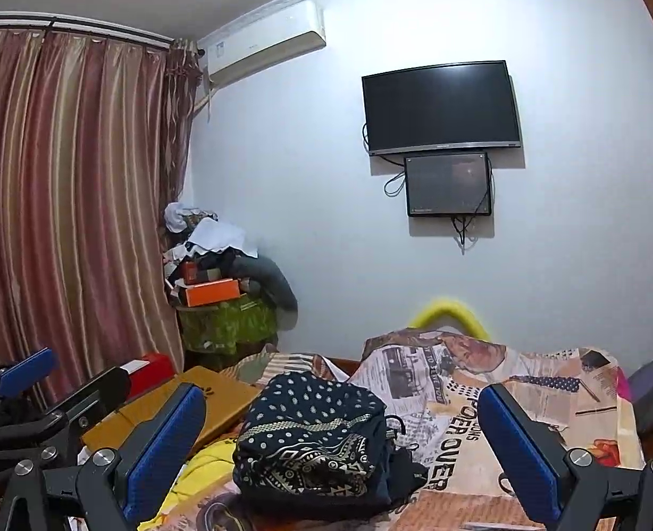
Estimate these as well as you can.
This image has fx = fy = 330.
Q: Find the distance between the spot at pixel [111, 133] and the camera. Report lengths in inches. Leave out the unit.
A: 55.4
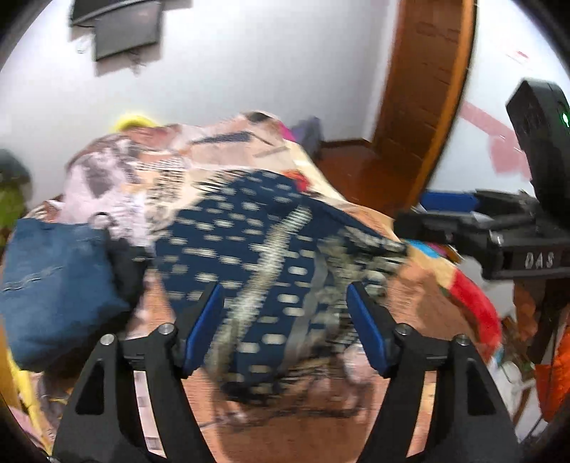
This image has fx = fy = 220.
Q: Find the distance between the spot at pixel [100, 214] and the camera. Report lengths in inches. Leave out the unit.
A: 12.4
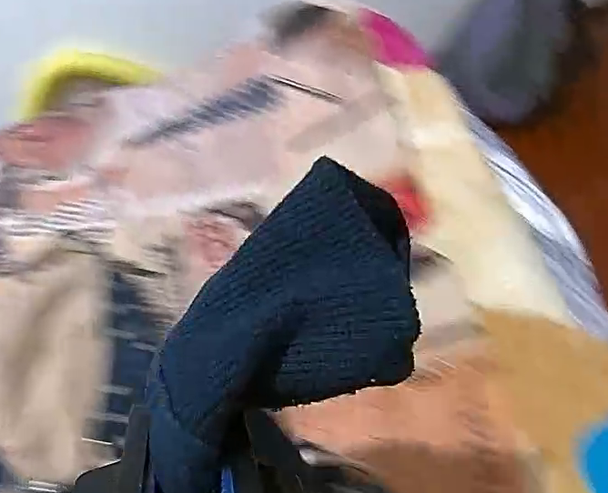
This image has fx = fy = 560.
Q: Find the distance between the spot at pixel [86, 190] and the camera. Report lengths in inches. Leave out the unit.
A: 25.4
